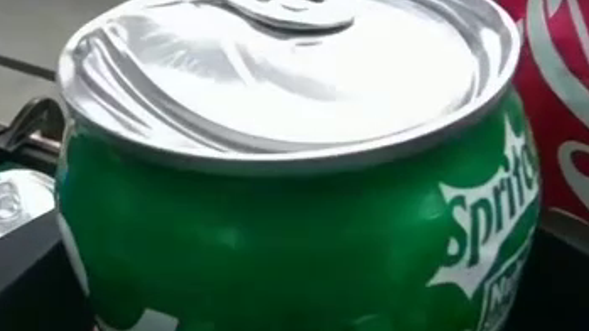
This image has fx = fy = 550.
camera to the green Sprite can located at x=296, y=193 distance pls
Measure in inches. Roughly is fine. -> 2 inches
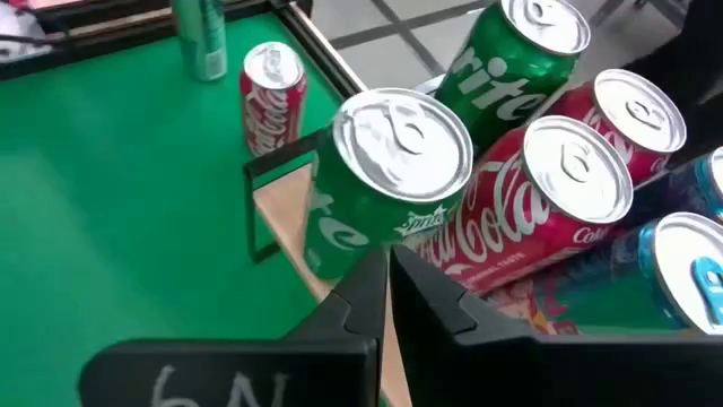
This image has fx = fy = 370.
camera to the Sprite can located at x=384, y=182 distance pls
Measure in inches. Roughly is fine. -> 5 inches
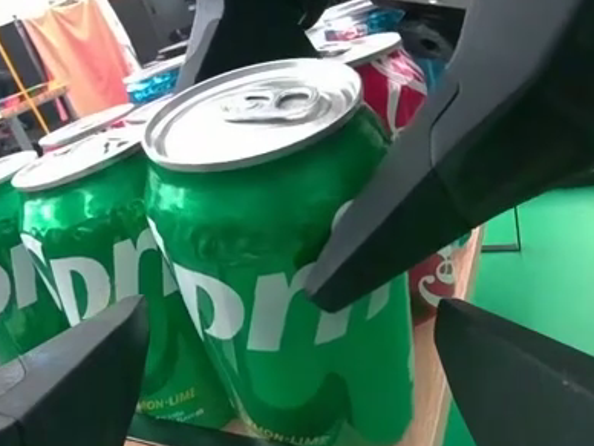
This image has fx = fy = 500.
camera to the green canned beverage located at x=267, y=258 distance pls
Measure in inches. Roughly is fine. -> 5 inches
